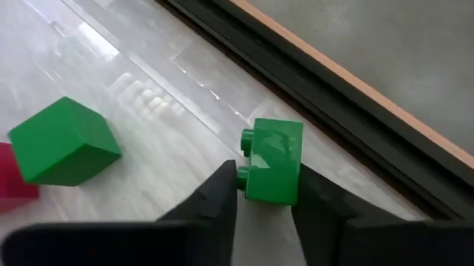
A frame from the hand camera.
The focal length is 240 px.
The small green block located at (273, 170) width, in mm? 21 mm
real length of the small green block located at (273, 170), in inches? 1.3 in
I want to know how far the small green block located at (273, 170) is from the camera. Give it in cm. 9.3 cm
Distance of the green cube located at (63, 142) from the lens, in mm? 114 mm
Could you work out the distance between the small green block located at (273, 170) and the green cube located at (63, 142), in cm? 10.0 cm
